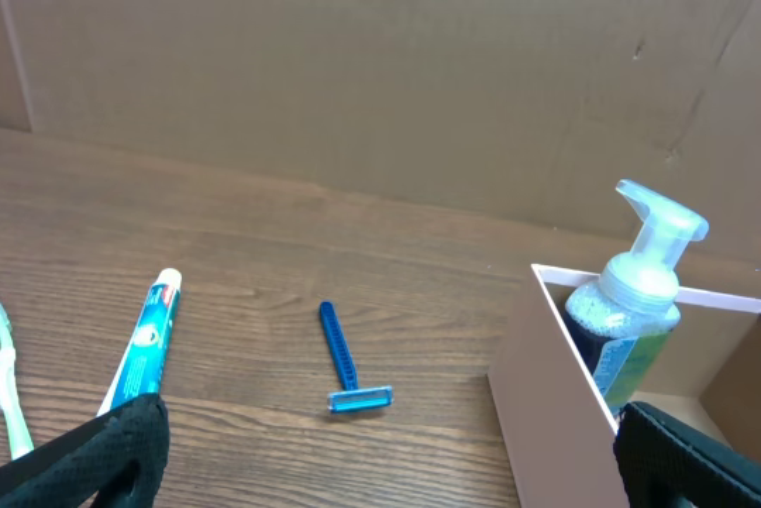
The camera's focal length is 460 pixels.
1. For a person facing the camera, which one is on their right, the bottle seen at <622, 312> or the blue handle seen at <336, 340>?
the blue handle
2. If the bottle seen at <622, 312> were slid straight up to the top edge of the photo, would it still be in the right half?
yes
